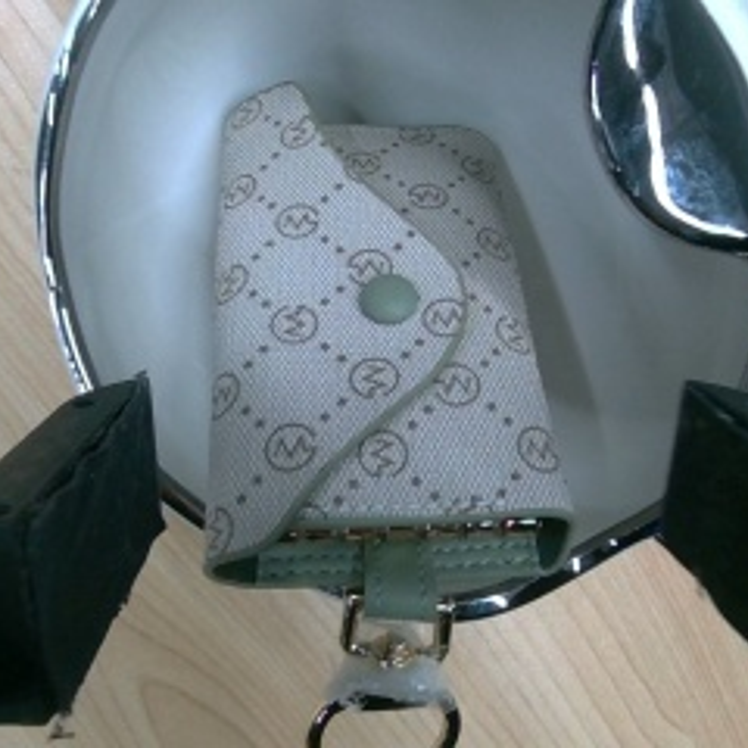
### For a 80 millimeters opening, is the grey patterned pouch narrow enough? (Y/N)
Y

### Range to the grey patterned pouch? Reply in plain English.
The grey patterned pouch lies at roughly 110 millimeters from the camera.

